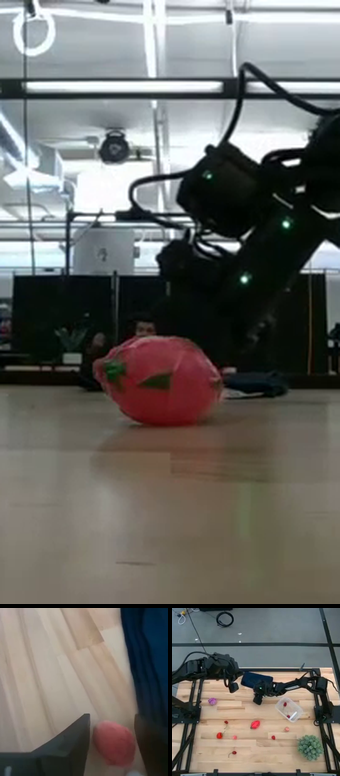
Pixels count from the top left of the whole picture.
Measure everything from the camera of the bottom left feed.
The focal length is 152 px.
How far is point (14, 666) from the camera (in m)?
0.109
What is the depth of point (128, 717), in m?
0.107
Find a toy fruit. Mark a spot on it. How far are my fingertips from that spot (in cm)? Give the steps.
Where the fingertips would meet: at (114, 718), depth ≈ 10.9 cm
Toy fruit: at (114, 744), depth ≈ 8.8 cm
Ahead = object depth - fingertip depth = 8.8 - 10.9 = -2.1 cm
Right of the fingertips ≈ -0.2 cm
Down from the fingertips ≈ 1.1 cm
Straight-line distance = sqrt(ahead^2 + right^2 + down^2) = sqrt((-2.1)^2 + (-0.2)^2 + 1.1^2) = 2.4 cm
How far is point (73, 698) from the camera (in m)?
0.107
